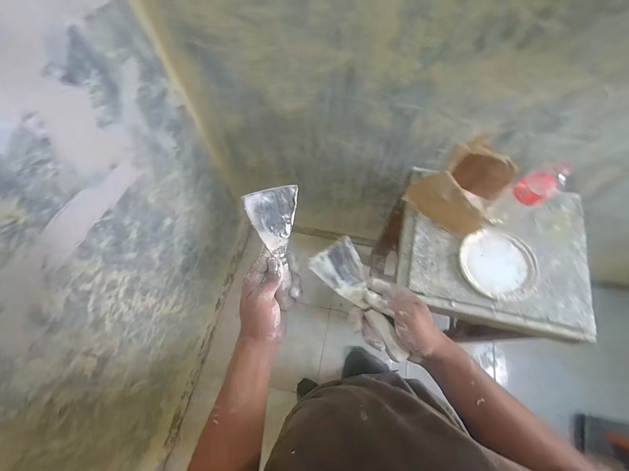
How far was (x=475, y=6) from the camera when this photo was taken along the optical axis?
0.520 metres

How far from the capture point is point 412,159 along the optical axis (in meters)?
0.919

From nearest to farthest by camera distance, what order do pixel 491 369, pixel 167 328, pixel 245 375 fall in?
1. pixel 245 375
2. pixel 167 328
3. pixel 491 369

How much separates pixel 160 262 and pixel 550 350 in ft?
6.350

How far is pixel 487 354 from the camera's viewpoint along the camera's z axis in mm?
1377

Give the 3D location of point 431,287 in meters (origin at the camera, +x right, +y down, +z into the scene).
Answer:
(0.277, 0.124, 0.680)

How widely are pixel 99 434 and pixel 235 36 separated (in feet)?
3.628

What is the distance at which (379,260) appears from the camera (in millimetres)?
1326

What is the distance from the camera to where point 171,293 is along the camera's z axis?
1.000 m

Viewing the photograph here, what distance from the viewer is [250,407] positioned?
34.8 centimetres

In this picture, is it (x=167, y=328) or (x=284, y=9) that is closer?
(x=284, y=9)

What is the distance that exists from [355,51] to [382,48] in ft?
0.195

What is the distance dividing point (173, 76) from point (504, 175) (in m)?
0.880

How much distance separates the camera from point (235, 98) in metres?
0.818

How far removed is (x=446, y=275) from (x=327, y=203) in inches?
27.48

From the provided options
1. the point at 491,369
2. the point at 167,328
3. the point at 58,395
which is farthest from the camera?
the point at 491,369

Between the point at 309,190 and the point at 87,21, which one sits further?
the point at 309,190

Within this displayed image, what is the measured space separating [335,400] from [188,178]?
85.1cm

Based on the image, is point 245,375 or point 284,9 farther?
point 284,9

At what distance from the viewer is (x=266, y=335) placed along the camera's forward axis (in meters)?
0.354

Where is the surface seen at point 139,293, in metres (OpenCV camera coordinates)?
(-0.512, 0.170, 0.838)

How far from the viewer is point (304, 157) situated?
103.9 cm

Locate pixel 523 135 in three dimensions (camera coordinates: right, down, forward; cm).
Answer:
(55.3, -26.5, 75.8)
